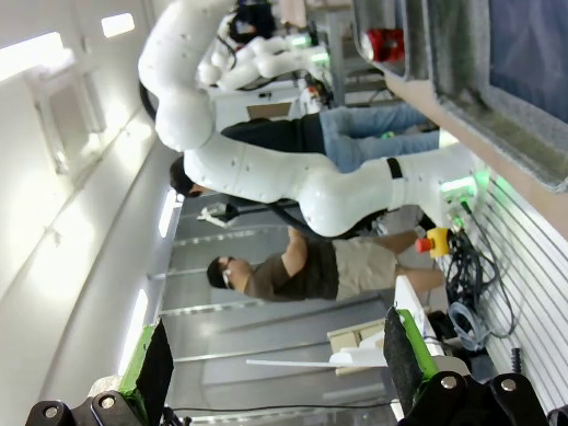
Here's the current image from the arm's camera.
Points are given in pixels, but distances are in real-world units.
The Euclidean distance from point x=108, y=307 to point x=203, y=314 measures one hundred seven centimetres.
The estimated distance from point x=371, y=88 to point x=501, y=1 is two hundred twenty centimetres.
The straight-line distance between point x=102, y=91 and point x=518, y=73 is three hundred sixty-five centimetres.
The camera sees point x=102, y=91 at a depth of three hundred thirty-four centimetres.
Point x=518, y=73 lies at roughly forty centimetres from the camera.
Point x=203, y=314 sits three hundred seventy-three centimetres from the camera.
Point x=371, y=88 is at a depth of two hundred forty-nine centimetres.
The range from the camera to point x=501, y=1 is thirty-eight centimetres.
